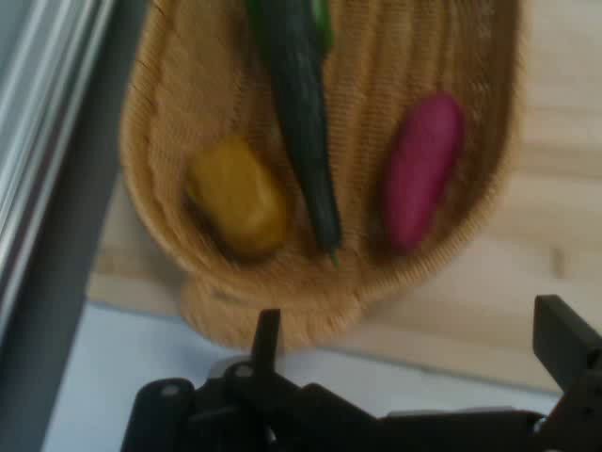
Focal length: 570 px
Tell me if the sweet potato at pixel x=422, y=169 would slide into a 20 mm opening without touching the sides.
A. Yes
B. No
B
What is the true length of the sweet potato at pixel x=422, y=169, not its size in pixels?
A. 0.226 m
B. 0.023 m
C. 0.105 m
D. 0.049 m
C
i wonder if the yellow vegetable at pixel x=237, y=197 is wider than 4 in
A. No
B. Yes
A
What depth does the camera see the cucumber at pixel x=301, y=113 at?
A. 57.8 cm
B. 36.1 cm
B
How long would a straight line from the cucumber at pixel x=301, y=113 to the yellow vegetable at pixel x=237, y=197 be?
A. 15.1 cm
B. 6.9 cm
B
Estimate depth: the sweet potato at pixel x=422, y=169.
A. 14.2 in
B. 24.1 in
A
